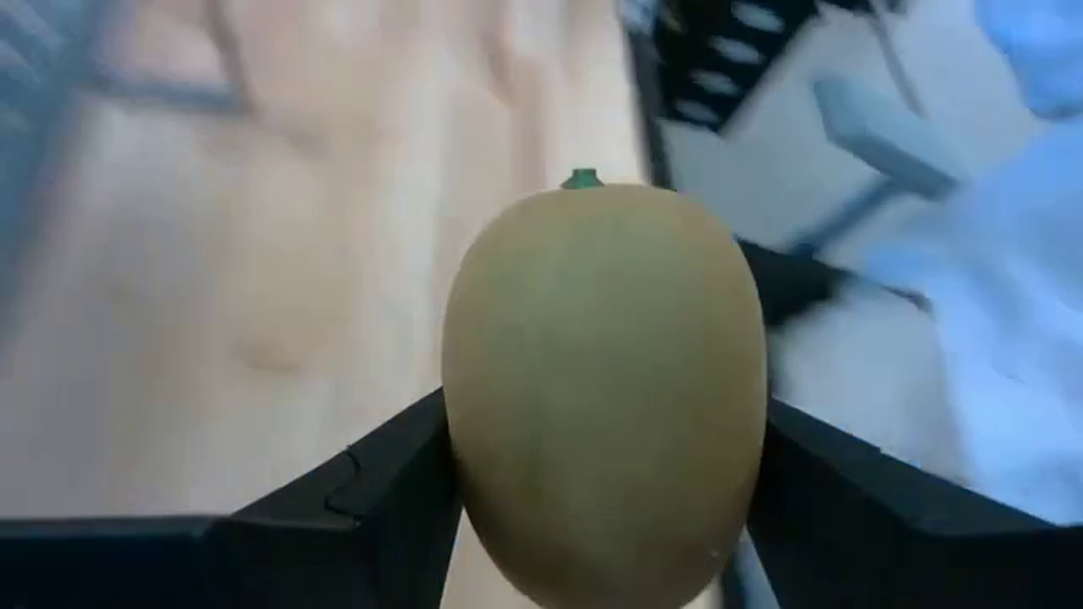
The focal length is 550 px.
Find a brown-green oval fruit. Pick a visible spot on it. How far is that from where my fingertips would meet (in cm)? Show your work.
Where the fingertips would meet: at (597, 405), depth: about 11.0 cm
Brown-green oval fruit: at (606, 362), depth: about 7.4 cm
Ahead = object depth - fingertip depth = 7.4 - 11.0 = -3.6 cm
Right of the fingertips: about -0.2 cm
Down from the fingertips: about -1.2 cm
Distance = sqrt(ahead^2 + right^2 + down^2) = sqrt((-3.6)^2 + (-0.2)^2 + (-1.2)^2) = 3.8 cm
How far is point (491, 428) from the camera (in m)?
0.08
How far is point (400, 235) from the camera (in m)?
0.31
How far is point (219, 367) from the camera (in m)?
0.25
